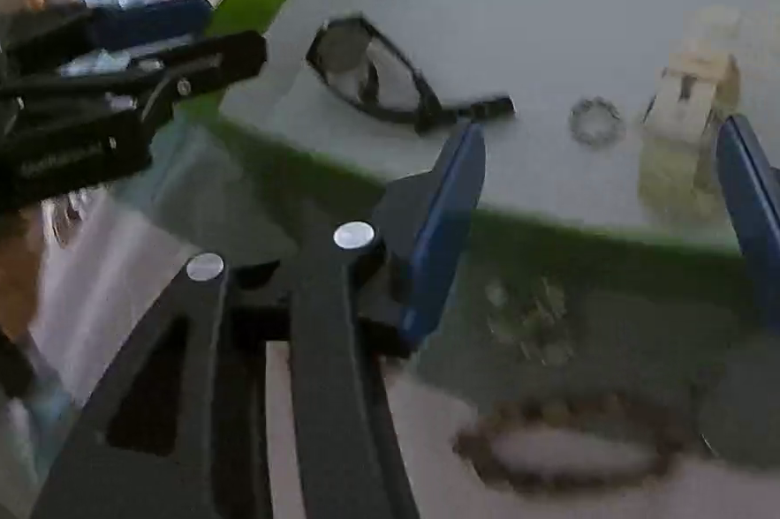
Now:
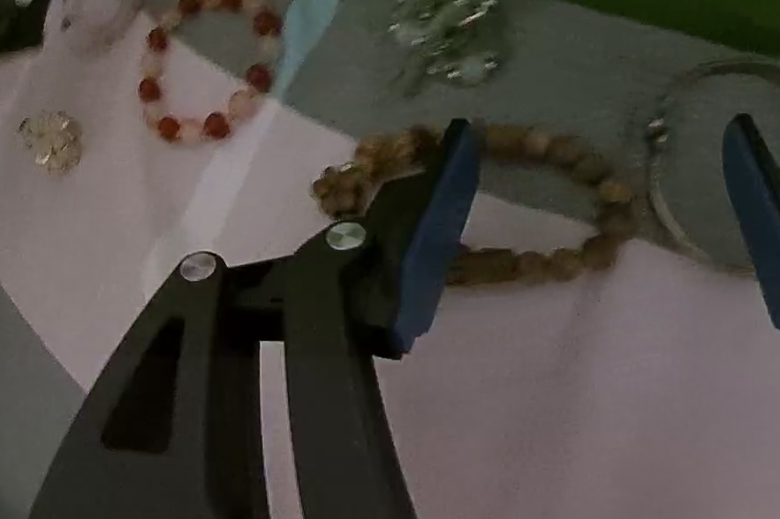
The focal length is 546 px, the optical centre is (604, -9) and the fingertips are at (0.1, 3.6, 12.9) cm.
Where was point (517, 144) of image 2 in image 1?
[595, 404]
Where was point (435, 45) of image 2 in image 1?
[526, 342]
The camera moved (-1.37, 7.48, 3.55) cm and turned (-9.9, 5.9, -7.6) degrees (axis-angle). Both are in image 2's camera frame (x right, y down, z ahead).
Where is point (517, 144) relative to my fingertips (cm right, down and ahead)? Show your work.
In image 1: (595, 404)
Lens distortion: too large to triangulate
Depth by eye ~ 13.2 cm
Right of the camera = (x - centre x) * depth / focal length = (517 - 604) * 13.2 / 546 = -2.1 cm
Down from the camera = (y - centre y) * depth / focal length = (144 - (-9)) * 13.2 / 546 = 3.7 cm
Offset = (right, down, depth) - fingertips = (-2.1, 3.7, 13.2) - (0.1, 3.6, 12.9) = (-2.2, 0.1, 0.3) cm
Would closing now pinch that exact spot? maybe
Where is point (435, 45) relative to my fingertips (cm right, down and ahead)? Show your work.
In image 1: (526, 342)
Lens distortion: too large to triangulate
Depth by eye ~ 14.5 cm
Right of the camera ~ -4.7 cm
Down from the camera ~ 1.5 cm
Offset = (right, down, depth) - fingertips = (-4.7, 1.5, 14.5) - (0.1, 3.6, 12.9) = (-4.8, -2.1, 1.6) cm
Would closing now pinch that exact spot? no
